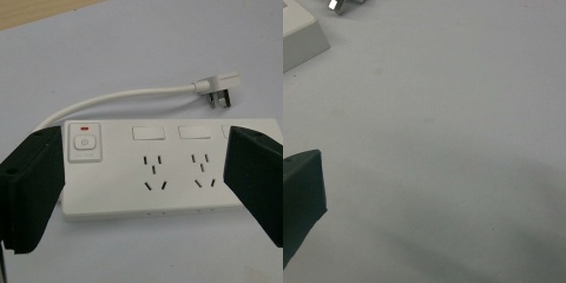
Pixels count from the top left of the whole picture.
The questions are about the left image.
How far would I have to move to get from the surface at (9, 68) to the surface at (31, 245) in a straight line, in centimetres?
Approximately 25.2 cm.
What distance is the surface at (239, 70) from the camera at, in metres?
Looks like 0.326 m.
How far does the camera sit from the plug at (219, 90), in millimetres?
It's roughly 268 mm from the lens.
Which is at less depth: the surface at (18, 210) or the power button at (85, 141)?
That's the surface at (18, 210).
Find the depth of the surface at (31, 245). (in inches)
Depth: 2.9 in.
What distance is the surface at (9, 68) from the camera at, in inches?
I'd estimate 10.7 in.
